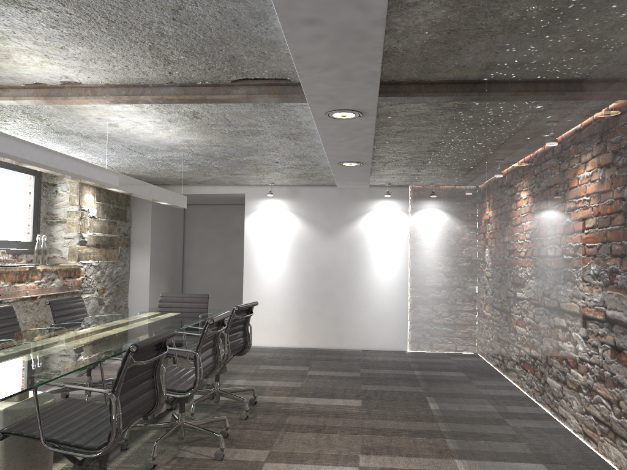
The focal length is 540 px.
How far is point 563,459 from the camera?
1609mm

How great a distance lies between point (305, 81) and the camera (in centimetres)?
250

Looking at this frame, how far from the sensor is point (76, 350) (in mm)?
2730

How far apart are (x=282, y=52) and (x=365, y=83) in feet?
1.36

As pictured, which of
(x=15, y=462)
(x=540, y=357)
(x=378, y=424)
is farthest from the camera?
(x=378, y=424)

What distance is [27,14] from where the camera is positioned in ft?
7.10

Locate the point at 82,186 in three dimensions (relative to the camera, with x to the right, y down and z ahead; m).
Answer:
(-2.60, -0.55, 6.11)

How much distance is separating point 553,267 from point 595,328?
344 millimetres

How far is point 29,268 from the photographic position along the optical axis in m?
5.13

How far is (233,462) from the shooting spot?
10.3ft

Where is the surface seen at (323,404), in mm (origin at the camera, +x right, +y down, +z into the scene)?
(82, 1381, 4413)

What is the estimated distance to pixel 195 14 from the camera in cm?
214

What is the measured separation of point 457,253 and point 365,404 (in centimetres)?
169

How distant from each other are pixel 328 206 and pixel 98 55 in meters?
4.78

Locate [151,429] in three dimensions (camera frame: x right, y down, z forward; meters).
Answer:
(-1.11, 1.33, 3.71)

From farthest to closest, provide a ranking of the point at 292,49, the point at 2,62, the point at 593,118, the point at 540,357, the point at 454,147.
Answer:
the point at 454,147 > the point at 2,62 > the point at 292,49 > the point at 540,357 > the point at 593,118

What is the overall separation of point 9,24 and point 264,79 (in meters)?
1.24

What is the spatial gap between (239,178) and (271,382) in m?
2.65

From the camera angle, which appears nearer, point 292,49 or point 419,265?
point 292,49

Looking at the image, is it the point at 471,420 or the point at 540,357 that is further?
the point at 471,420

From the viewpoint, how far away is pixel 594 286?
1.40 metres

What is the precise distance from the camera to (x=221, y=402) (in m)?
4.42

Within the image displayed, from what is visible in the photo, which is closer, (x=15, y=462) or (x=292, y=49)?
(x=292, y=49)
